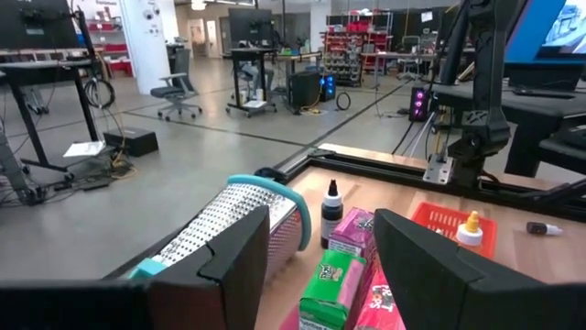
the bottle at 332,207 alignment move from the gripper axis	Right: 0.045 meters, down: 0.155 meters
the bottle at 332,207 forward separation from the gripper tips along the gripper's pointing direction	0.307 meters
